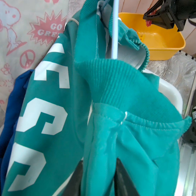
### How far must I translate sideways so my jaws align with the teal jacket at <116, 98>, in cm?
right by 1.2

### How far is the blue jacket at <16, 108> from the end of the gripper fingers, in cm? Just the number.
14.6

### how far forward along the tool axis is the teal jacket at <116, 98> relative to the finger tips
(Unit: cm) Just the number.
1.4

